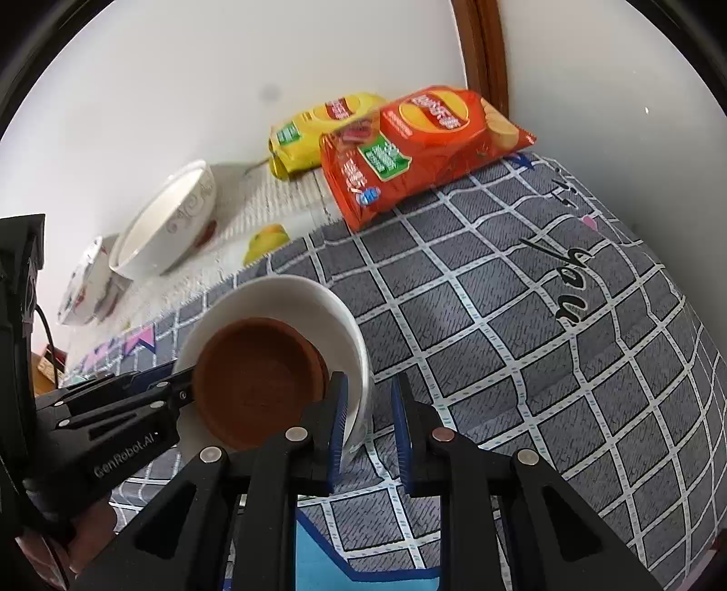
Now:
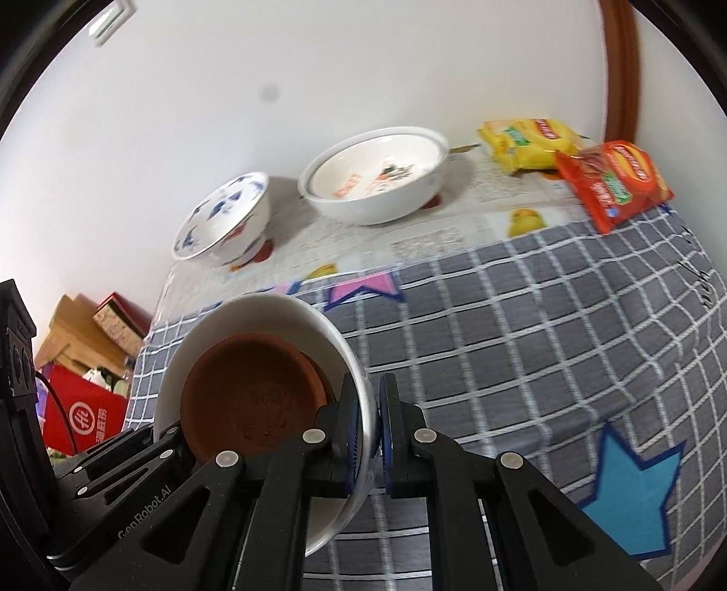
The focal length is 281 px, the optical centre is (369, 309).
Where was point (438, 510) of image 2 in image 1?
on the gripper
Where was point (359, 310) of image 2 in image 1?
[135, 361]
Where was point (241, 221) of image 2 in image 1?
[79, 292]
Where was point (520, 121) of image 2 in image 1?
[306, 112]
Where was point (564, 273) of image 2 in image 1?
hidden
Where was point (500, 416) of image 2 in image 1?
hidden
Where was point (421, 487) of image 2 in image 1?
on the gripper
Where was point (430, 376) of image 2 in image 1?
hidden
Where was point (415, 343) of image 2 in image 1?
hidden
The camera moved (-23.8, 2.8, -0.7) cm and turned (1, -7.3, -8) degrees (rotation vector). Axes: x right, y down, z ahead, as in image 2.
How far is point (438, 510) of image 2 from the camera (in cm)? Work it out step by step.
In image 1: it moves with the camera, so can't triangulate
Depth ≈ 5.0 cm
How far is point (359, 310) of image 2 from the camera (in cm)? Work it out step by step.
In image 1: (135, 361)
Lens distortion: too large to triangulate
Depth ≈ 27.8 cm
